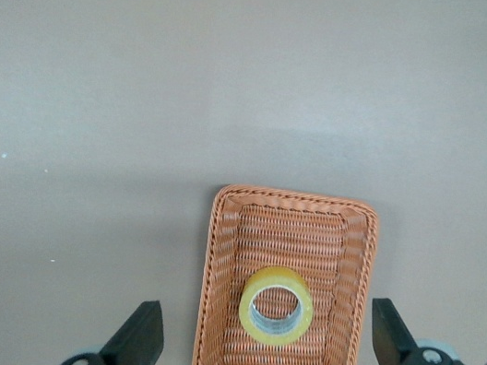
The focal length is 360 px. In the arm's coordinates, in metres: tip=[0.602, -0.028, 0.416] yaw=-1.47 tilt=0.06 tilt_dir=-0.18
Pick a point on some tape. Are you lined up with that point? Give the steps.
Tape: pixel (271, 331)
Going straight down, the gripper lands at: (277, 200)
Offset right in the picture ≈ -0.012 m
Offset up in the picture ≈ -0.209 m
Picture right, in the arm's axes = (cos(yaw), sin(yaw)) = (cos(-1.47), sin(-1.47)) = (0.101, -0.995)
Picture up, in the arm's axes = (-sin(yaw), cos(yaw)) = (0.995, 0.101)
Move = offset right × picture right + offset up × picture up = -0.012 × (0.101, -0.995) + (-0.209) × (0.995, 0.101) = (-0.209, -0.009) m
New position = tip + move = (0.602, -0.028) + (-0.209, -0.009) = (0.393, -0.037) m
Distance to move = √((-0.209)² + (-0.009)²) = 0.209 m
Lined up (within 0.02 m)? 0.209 ≥ 0.02, so no
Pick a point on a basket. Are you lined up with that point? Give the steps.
Basket: pixel (320, 236)
Going straight down, the gripper lands at: (277, 200)
Offset right in the picture ≈ 0.069 m
Offset up in the picture ≈ -0.063 m
Picture right, in the arm's axes = (cos(yaw), sin(yaw)) = (cos(-1.47), sin(-1.47)) = (0.101, -0.995)
Picture up, in the arm's axes = (-sin(yaw), cos(yaw)) = (0.995, 0.101)
Move = offset right × picture right + offset up × picture up = 0.069 × (0.101, -0.995) + (-0.063) × (0.995, 0.101) = (-0.056, -0.075) m
New position = tip + move = (0.602, -0.028) + (-0.056, -0.075) = (0.546, -0.103) m
Distance to move = √((-0.056)² + (-0.075)²) = 0.094 m
Lined up (within 0.02 m)? 0.094 ≥ 0.02, so no
